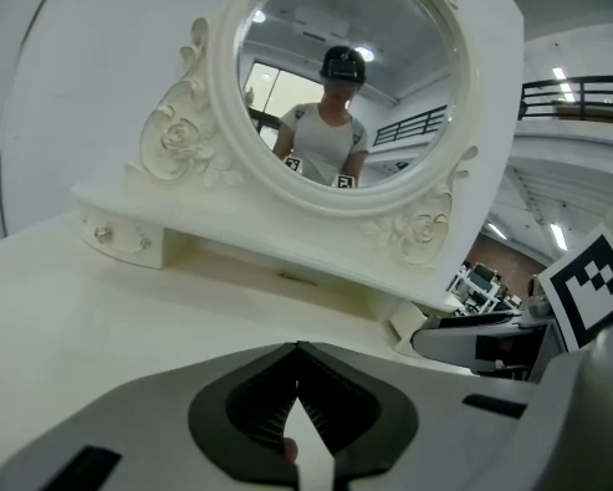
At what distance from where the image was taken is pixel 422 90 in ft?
9.515

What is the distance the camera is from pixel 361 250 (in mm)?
378

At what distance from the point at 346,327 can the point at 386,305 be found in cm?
9.8

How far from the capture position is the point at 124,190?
0.856 ft

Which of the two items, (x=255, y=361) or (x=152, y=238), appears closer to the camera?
(x=255, y=361)

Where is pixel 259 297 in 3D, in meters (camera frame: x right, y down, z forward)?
(-0.072, 0.080, 0.275)

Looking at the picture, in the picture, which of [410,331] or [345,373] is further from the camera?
[410,331]

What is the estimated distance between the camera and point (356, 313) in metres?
0.338

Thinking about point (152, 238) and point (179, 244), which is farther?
point (179, 244)

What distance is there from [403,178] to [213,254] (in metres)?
0.389

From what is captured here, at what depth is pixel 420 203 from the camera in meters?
0.354

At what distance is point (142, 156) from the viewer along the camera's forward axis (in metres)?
0.250

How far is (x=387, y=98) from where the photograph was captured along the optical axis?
3.597m

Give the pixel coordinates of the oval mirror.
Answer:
(275,54)

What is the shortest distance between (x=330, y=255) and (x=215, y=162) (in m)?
0.248

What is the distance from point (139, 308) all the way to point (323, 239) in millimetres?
307

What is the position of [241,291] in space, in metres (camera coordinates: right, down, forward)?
(-0.098, 0.070, 0.272)

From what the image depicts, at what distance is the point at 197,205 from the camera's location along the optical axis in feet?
0.979
